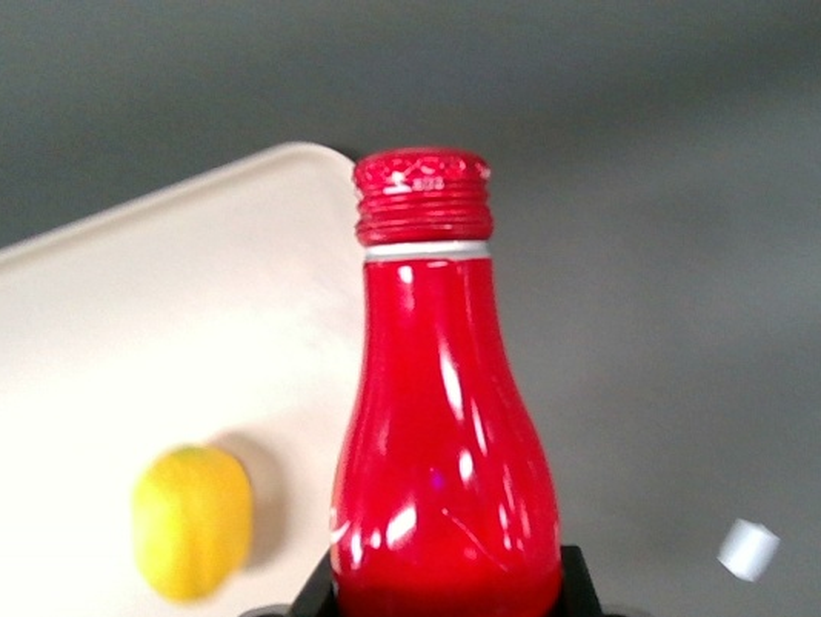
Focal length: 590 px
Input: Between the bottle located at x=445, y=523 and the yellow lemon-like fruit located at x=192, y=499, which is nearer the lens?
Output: The bottle sits closer.
